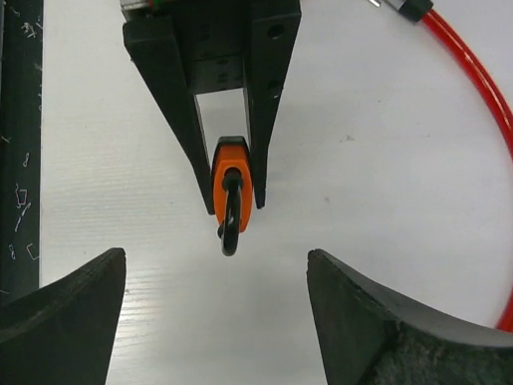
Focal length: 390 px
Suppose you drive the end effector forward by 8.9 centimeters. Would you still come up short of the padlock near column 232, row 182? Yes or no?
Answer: No.
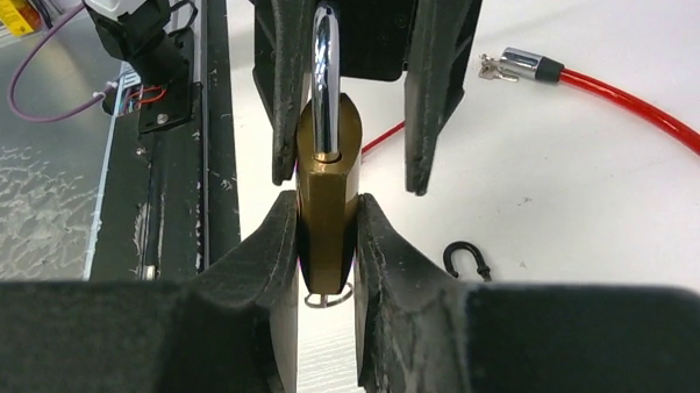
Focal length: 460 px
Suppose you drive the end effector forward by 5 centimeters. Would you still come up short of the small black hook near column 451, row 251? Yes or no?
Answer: Yes.
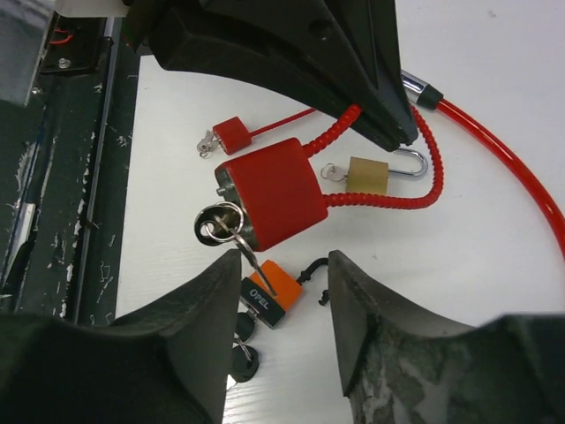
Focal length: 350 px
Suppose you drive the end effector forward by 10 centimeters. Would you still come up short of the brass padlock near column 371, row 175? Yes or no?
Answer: Yes.
